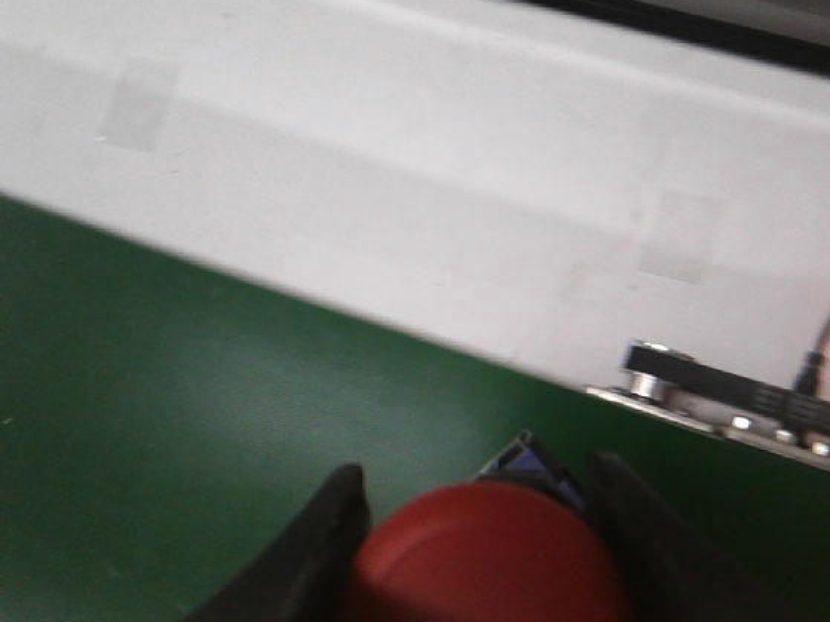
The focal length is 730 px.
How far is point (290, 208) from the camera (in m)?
0.355
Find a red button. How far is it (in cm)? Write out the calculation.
Pixel: (492, 588)
Endpoints: (349, 587), (622, 587)
Size in pixels = 622 − 349 = 273 px
Actual size ≈ 3.3 cm
Distance = focal length × actual size / size in pixels = 730 × 3.3 / 273 = 8.8 cm
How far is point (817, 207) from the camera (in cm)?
32.9
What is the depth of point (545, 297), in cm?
33.6
